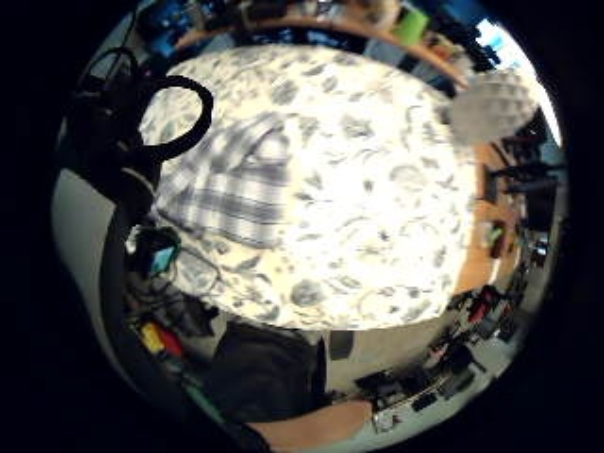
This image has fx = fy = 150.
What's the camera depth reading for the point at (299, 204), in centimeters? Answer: 29.0cm
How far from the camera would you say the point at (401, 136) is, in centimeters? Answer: 28.1cm
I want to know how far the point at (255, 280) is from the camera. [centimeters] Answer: 29.6cm
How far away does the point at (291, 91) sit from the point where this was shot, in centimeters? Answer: 28.7cm
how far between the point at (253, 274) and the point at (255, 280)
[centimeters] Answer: 1.5cm
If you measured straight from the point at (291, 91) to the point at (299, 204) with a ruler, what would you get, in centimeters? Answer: 27.0cm
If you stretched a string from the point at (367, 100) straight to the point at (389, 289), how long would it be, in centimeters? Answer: 46.3cm
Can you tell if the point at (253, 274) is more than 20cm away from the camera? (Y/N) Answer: Y
